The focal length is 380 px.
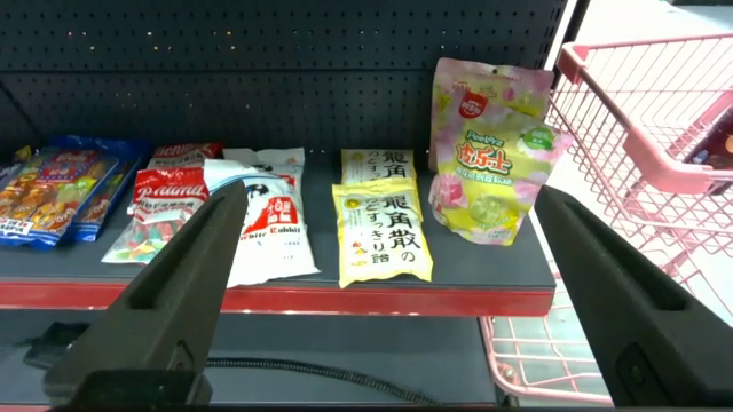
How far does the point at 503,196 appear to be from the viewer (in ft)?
1.421

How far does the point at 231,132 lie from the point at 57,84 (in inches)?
9.14

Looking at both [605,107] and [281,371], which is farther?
[281,371]

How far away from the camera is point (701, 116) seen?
560 millimetres

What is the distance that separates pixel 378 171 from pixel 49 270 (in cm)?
41.7

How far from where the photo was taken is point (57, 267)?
0.440 m

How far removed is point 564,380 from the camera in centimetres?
66.8

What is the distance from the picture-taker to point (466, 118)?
1.413 feet

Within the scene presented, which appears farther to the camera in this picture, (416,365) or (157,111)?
(416,365)

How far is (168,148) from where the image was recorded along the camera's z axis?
570mm

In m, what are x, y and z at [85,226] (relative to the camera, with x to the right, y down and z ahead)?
(-0.354, 0.012, 0.475)

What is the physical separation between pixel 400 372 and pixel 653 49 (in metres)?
0.616

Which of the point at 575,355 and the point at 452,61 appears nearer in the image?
the point at 452,61

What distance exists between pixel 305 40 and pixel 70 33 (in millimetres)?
294

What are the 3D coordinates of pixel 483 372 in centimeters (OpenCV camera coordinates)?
(20.5, 27.6, 66.9)

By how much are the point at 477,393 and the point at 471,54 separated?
0.538 metres

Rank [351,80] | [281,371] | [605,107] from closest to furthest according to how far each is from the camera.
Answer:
1. [605,107]
2. [351,80]
3. [281,371]

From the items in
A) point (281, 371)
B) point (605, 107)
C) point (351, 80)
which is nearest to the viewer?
point (605, 107)

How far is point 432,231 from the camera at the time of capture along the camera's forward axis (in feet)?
1.616

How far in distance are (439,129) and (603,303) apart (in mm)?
377

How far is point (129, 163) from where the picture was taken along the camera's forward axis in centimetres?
54.9

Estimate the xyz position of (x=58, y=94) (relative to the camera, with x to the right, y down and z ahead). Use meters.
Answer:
(-0.429, -0.170, 0.525)

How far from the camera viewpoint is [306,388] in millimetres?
655
